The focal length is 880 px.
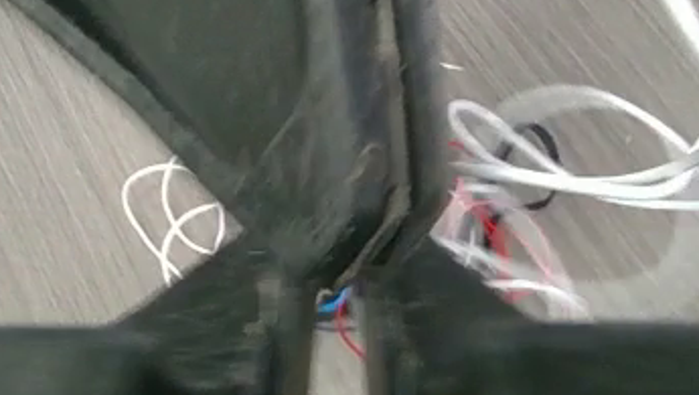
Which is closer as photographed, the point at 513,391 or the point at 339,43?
the point at 513,391

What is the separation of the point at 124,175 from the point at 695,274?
32.0cm

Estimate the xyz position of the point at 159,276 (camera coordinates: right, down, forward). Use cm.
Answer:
(-10.5, 4.2, 49.4)

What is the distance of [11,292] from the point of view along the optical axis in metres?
0.50

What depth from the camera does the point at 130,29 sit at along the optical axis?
0.09m

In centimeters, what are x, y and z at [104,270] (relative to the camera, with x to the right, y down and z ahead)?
(-13.7, 3.9, 49.8)

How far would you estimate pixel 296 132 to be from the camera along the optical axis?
0.09 meters

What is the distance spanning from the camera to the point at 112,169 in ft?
1.68

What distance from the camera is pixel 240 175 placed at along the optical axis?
0.09 metres

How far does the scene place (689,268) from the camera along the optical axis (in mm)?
465

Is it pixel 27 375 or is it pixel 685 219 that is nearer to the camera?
pixel 27 375

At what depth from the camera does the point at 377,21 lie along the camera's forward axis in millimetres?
88

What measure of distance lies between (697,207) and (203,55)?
17.10 inches

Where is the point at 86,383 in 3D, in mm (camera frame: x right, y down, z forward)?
(-11, 8, 39)

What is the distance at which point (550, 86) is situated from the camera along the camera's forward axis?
1.639 ft

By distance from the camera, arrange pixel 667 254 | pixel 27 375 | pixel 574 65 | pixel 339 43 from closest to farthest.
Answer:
pixel 27 375, pixel 339 43, pixel 667 254, pixel 574 65

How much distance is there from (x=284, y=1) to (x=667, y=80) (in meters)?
0.45

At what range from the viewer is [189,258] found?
49.5 cm

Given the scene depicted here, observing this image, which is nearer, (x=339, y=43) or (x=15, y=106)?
(x=339, y=43)

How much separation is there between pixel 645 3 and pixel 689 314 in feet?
0.59

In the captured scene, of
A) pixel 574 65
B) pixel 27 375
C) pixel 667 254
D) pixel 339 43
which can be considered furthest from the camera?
pixel 574 65

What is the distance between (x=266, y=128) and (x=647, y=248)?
0.42 metres
